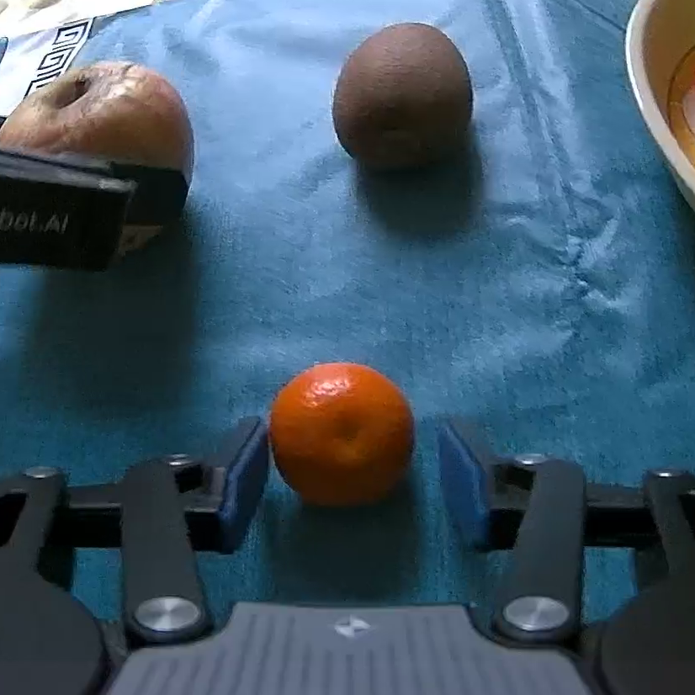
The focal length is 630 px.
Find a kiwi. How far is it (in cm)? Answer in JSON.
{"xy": [404, 87], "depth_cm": 19.6}
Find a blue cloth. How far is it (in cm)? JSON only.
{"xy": [543, 288], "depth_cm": 18.2}
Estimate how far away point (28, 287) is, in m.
0.222
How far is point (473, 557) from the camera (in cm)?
14.6
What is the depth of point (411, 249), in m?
0.199
